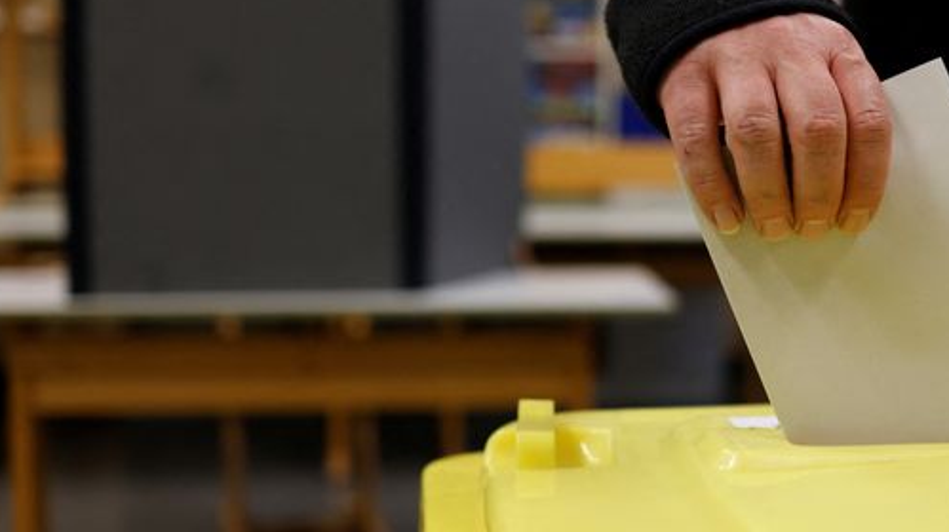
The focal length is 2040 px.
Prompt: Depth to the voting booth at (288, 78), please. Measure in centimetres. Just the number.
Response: 311.2

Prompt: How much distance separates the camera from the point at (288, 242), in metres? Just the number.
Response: 3.160

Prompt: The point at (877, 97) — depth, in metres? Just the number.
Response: 1.499

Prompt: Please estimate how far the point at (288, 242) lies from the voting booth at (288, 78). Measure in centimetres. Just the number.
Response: 25.5

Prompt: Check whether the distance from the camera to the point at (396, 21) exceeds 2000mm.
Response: Yes

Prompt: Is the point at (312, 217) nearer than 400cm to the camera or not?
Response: Yes

